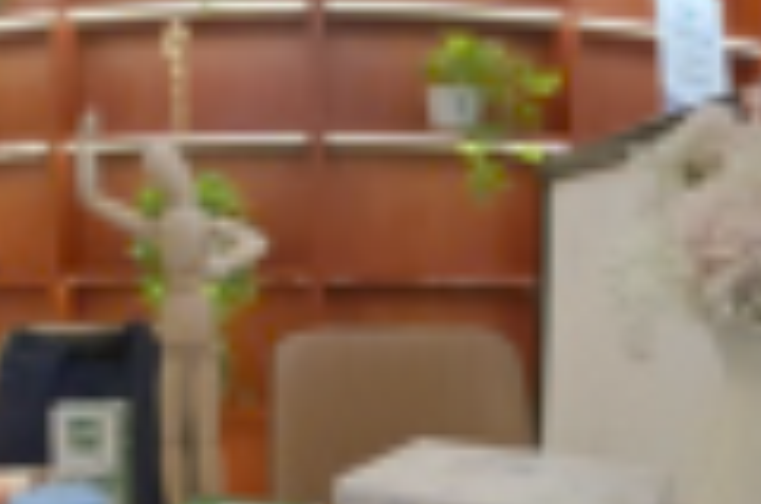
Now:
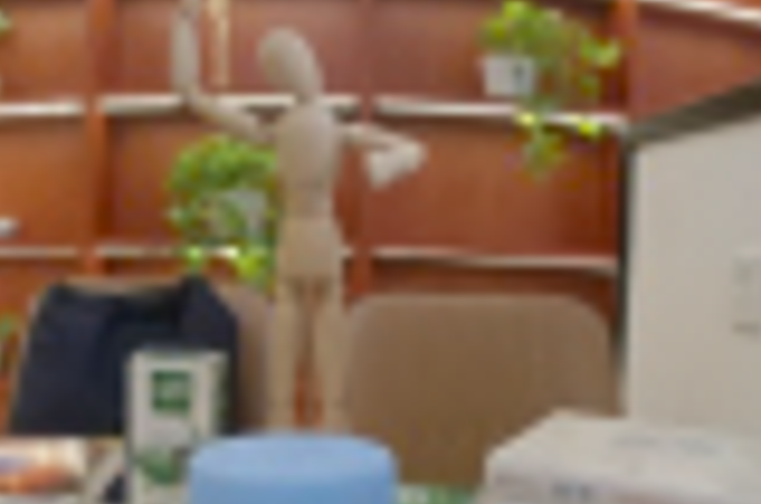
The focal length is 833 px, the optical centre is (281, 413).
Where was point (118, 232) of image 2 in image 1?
[86, 266]
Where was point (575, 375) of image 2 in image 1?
[489, 399]
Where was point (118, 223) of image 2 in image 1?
[86, 257]
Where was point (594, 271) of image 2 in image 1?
[541, 292]
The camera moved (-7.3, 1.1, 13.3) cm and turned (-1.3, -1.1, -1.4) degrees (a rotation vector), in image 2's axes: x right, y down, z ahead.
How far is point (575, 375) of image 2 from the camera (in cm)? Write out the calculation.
In image 1: (489, 399)
Lens distortion: too large to triangulate
Depth ≈ 113.7 cm
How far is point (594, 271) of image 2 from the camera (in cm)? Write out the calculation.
In image 1: (541, 292)
Lens distortion: too large to triangulate
Depth ≈ 249.8 cm
